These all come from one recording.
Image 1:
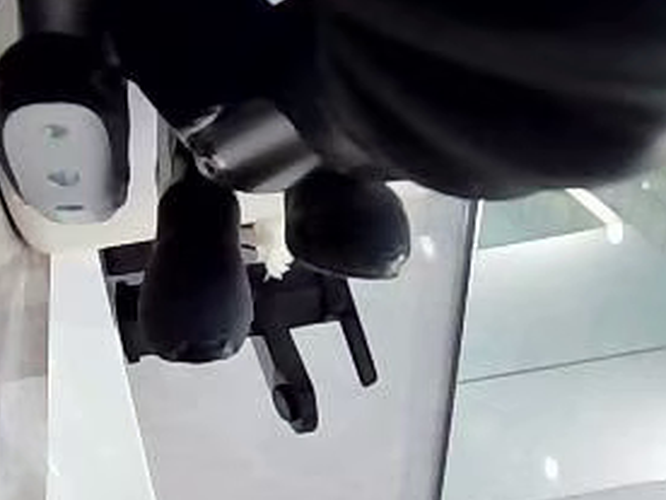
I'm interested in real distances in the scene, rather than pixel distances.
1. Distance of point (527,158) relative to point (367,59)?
1.6 cm
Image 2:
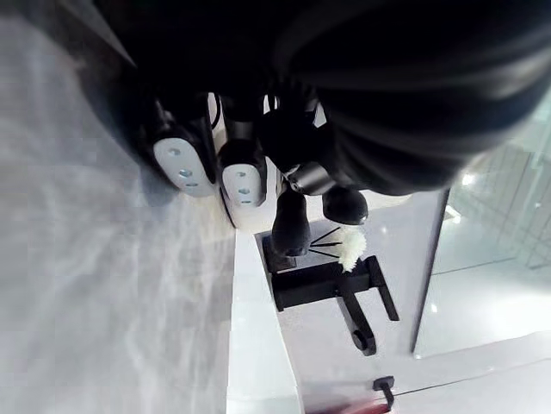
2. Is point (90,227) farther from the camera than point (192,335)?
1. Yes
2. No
2.
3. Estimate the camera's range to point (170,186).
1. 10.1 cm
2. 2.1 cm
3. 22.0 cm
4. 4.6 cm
1.
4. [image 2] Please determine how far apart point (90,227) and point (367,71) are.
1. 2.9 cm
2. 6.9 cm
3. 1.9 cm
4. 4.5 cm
2.
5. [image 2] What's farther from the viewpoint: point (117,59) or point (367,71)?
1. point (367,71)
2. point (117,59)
2.
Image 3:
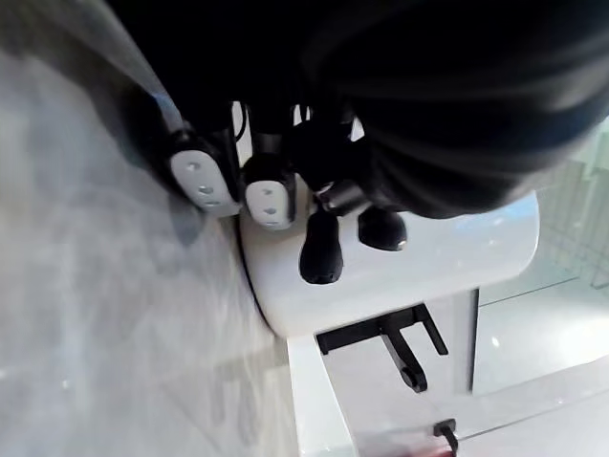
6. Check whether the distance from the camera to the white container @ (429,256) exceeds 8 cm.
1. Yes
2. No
1.
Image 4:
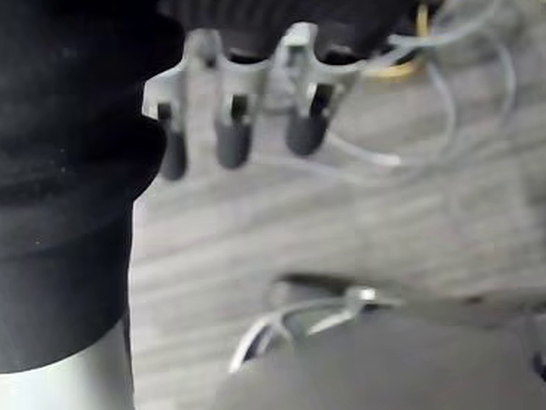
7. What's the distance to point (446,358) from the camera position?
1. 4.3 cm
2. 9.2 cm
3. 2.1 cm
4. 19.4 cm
4.
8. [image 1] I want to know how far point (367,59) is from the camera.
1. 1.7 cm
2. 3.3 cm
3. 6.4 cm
3.
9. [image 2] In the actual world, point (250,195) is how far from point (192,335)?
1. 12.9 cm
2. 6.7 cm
2.
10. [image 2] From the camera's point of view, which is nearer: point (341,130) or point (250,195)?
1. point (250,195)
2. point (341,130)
2.
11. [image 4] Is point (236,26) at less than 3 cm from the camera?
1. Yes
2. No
2.
